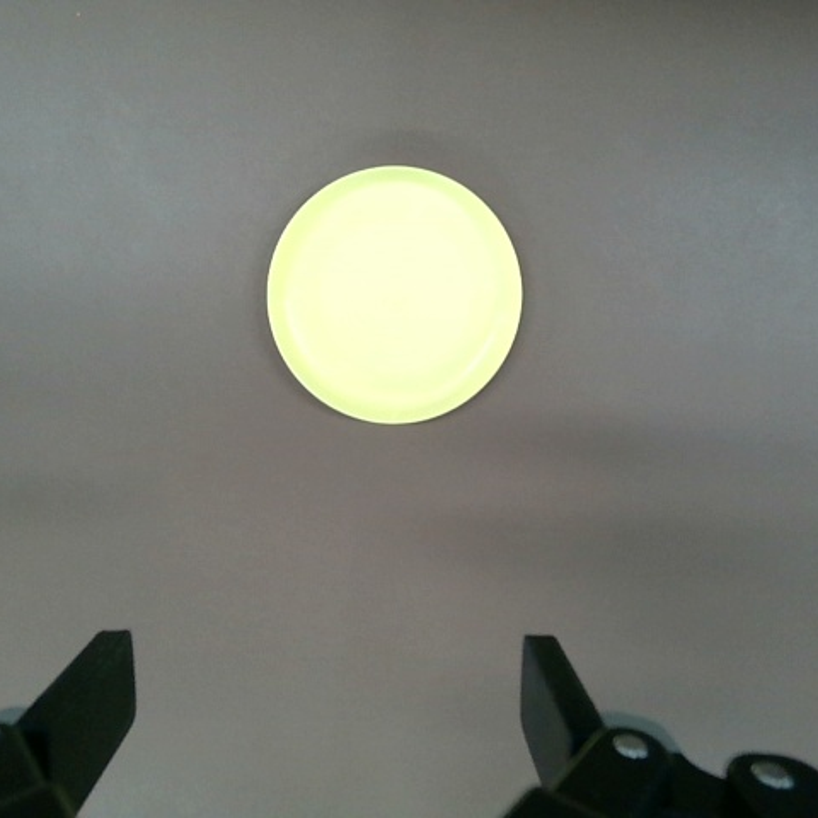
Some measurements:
How far away from the viewer does the yellow plate at (396, 282) sit? Use m. Number only.
=> 0.491
Not the length, the width: how wide is the yellow plate at (396, 282)? Use m. Number only.
=> 0.186
